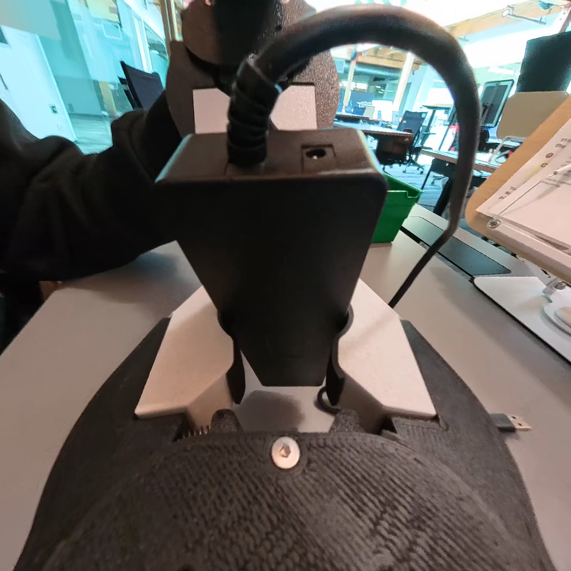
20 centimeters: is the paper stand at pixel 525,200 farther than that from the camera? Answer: yes
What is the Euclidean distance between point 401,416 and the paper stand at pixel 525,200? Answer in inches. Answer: About 14.5 inches.
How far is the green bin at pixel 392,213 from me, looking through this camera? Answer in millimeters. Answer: That's 426 millimeters.
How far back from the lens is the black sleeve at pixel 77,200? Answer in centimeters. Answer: It's 22.5 centimeters away.
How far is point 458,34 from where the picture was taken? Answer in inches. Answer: I'd say 192.8 inches.
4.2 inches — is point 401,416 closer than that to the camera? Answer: yes
